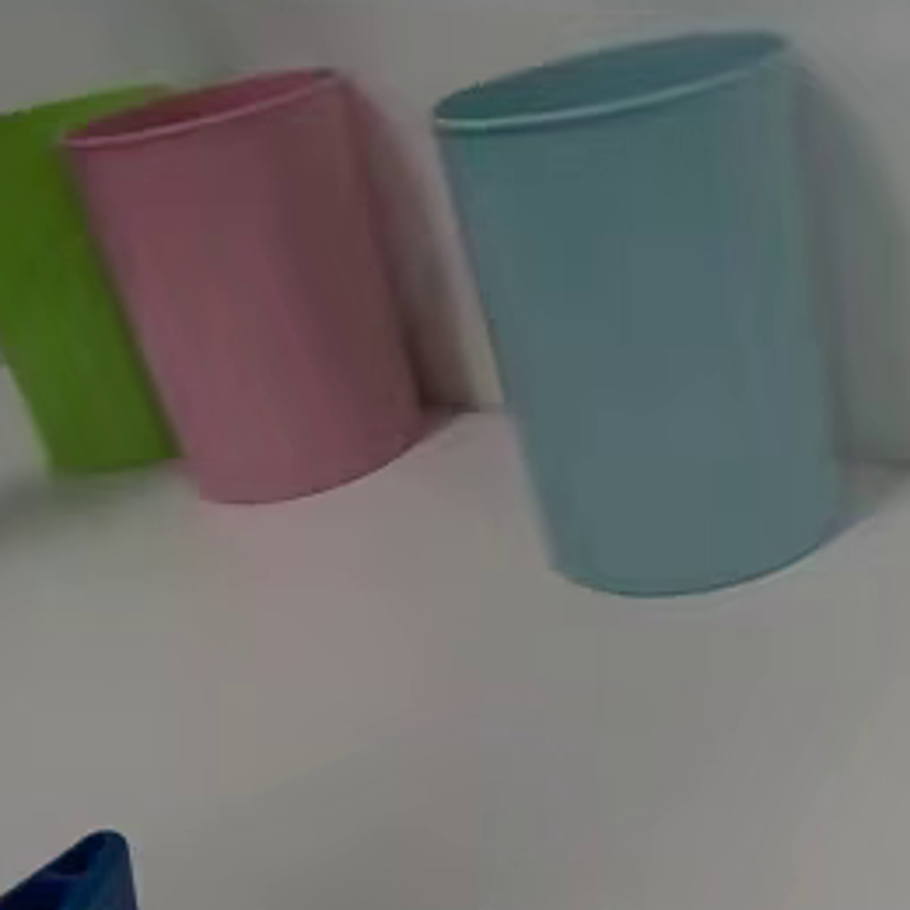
**Question:** How long do you think the light blue bin at column 649, row 320 is?
a: 13.7 cm b: 25.4 cm
**Answer:** b

